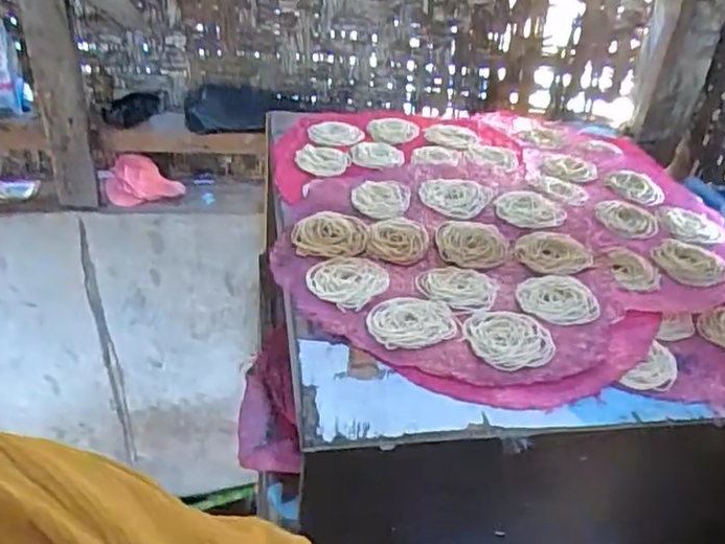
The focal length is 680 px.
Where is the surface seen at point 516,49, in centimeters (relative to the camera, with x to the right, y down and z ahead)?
(28.1, -40.6, 123.7)

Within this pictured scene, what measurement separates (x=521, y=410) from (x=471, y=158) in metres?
0.42

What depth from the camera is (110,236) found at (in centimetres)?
115.8

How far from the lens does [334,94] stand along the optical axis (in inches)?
48.56

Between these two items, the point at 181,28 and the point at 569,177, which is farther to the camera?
the point at 181,28

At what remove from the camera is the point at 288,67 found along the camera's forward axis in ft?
3.99

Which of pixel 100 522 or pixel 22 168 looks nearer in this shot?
pixel 100 522

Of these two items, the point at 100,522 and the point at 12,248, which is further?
the point at 12,248

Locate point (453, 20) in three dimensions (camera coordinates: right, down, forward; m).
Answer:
(0.160, -0.441, 1.189)

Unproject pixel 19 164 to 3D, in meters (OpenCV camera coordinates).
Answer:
(-0.586, -0.183, 1.172)

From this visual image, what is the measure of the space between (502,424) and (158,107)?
2.961 feet

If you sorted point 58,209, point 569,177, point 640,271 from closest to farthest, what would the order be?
point 640,271, point 569,177, point 58,209

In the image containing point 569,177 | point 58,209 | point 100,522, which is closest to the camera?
point 100,522

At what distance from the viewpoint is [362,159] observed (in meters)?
0.87

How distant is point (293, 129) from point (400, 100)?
34.6cm

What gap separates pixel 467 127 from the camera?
0.96m

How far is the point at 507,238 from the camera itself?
2.407 feet

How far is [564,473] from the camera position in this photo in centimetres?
57.2

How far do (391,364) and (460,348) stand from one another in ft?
0.21

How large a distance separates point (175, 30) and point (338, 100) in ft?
0.99

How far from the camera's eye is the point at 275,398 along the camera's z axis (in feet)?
2.79

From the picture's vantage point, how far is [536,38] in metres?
1.23

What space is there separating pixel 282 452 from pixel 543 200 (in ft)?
1.37
